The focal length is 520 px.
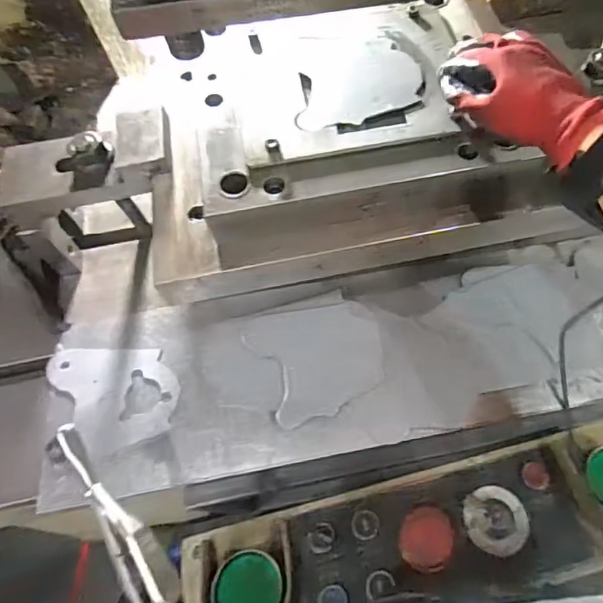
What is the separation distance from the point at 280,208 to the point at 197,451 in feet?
0.893

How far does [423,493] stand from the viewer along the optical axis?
0.613 m

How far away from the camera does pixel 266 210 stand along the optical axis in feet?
1.613

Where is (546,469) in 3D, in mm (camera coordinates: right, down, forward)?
(291, 197, 616)

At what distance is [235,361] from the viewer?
1.994 feet

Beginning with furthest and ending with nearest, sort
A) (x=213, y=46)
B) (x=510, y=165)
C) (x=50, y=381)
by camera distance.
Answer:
(x=50, y=381) > (x=213, y=46) > (x=510, y=165)

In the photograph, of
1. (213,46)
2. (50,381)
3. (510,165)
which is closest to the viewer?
(510,165)

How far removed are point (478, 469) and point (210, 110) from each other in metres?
0.508

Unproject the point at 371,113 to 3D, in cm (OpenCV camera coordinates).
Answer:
(6.9, -18.4, 49.3)

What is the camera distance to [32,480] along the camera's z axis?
0.607 meters

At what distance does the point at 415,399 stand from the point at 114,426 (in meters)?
0.323

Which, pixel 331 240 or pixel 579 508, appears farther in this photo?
pixel 579 508

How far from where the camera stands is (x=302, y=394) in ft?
1.918

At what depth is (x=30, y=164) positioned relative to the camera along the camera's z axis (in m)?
0.585

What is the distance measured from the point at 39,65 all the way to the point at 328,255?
60.2 cm

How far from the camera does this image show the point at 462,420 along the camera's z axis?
0.566m

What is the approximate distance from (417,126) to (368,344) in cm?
24.4

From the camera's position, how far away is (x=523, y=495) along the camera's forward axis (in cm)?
59.8

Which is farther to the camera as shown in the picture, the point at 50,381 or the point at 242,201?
the point at 50,381

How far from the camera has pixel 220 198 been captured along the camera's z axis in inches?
18.55

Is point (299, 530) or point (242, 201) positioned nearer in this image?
point (242, 201)

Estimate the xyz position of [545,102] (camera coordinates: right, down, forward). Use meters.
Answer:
(0.175, -0.142, 0.347)

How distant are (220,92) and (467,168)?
264 mm
